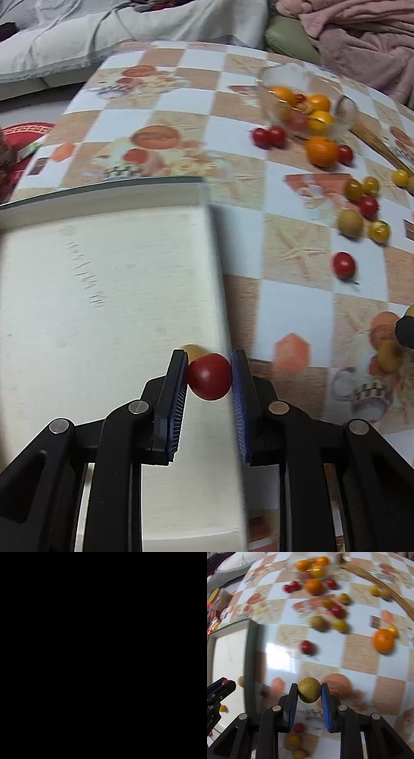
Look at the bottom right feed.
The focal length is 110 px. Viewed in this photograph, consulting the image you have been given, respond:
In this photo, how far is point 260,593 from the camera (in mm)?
258

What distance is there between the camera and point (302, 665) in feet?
0.64

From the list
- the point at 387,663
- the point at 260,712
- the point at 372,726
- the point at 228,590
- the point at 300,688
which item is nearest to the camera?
the point at 372,726

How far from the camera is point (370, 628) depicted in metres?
0.18

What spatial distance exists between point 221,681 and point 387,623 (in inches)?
12.42

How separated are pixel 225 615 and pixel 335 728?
0.42m

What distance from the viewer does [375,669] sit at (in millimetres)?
163

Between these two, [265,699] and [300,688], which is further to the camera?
[265,699]

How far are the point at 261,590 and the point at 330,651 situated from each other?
10.18 inches

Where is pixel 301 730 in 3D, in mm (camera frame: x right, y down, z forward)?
(-15, 127, 159)

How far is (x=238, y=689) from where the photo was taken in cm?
21.4

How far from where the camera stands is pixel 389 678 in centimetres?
15.5

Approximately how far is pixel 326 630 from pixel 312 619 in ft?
0.10

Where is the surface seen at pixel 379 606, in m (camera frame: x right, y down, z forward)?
(0.138, -0.097, 0.178)

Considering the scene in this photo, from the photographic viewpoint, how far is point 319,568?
185mm

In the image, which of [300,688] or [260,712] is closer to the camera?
[300,688]

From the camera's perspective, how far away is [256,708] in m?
0.20

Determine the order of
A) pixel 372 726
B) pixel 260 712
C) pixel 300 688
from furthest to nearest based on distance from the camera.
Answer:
pixel 260 712, pixel 300 688, pixel 372 726

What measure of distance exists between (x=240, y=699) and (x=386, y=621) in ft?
1.15

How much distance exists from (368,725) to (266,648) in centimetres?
21.6

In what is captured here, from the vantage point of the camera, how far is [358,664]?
0.565ft

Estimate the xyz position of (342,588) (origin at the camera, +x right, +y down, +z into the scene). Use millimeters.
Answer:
(70, -144, 204)
